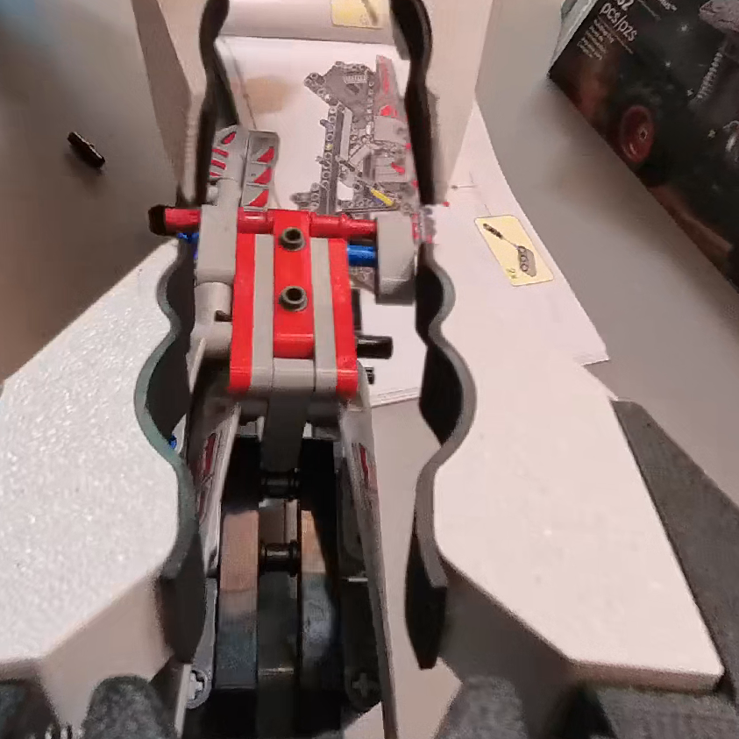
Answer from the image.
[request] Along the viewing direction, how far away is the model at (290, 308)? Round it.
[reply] About 14 centimeters
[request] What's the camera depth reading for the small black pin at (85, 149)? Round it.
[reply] About 25 centimeters
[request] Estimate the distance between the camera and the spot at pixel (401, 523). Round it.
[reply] About 23 centimeters
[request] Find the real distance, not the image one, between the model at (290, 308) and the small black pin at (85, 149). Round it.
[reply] About 16 centimeters
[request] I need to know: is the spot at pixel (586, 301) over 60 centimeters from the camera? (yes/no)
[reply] No
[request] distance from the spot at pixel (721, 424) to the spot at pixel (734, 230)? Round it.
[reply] About 10 centimeters
